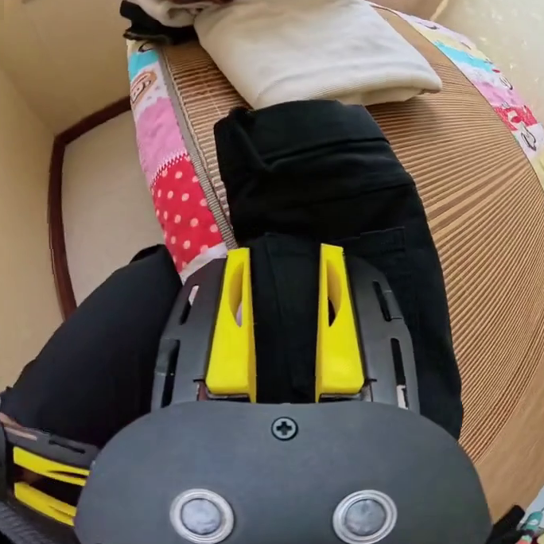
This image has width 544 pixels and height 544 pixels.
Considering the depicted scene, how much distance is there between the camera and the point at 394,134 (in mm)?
276

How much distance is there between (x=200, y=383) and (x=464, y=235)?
373mm

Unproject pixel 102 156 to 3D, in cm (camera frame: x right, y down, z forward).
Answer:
(-96.3, -62.4, 93.7)

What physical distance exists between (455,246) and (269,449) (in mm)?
340

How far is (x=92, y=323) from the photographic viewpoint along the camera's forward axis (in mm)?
214

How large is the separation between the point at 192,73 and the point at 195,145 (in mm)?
172

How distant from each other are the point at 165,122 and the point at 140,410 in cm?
37.3

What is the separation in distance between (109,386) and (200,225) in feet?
0.703

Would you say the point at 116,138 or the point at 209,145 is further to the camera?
the point at 116,138

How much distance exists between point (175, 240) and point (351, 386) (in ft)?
0.714

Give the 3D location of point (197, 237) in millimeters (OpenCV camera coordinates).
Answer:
(-75, -34, 216)

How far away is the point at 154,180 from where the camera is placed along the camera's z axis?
238 mm

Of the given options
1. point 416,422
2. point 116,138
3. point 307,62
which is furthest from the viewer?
point 116,138

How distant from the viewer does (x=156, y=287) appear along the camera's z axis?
24.7 centimetres

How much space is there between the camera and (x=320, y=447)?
4.2cm

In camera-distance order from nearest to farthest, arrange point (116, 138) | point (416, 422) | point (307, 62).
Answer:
point (416, 422), point (307, 62), point (116, 138)

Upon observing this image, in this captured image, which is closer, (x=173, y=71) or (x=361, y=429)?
(x=361, y=429)

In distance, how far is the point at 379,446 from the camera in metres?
0.040

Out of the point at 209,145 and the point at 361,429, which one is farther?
the point at 209,145

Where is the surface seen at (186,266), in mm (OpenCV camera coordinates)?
(-88, -5, 220)

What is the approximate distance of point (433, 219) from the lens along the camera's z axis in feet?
0.825

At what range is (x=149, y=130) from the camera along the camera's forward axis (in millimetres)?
244

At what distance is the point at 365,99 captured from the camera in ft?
0.773
